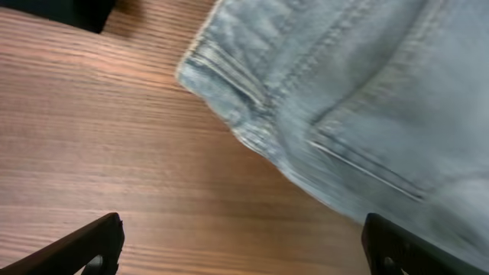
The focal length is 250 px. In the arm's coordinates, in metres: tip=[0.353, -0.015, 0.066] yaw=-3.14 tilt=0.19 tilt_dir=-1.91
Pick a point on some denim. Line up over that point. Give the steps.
Denim: pixel (341, 82)
Where the gripper would land: (236, 156)
Error right in the image ≈ 0.069 m
Error up in the image ≈ 0.050 m
Image right, in the arm's axes = (cos(yaw), sin(yaw)) = (cos(-3.14), sin(-3.14)) = (-1.000, -0.002)
Image up, in the arm's axes = (-sin(yaw), cos(yaw)) = (0.002, -1.000)
Move = error right * image right + error up * image up = 0.069 * (-1.000, -0.002) + 0.050 * (0.002, -1.000) = (-0.069, -0.050) m
Goal = tip + move = (0.353, -0.015) + (-0.069, -0.050) = (0.284, -0.065) m
Distance to move = sqrt((-0.069)^2 + (-0.050)^2) = 0.085 m
Lined up before the move (within 0.02 m)? 0.085 >= 0.02, so no
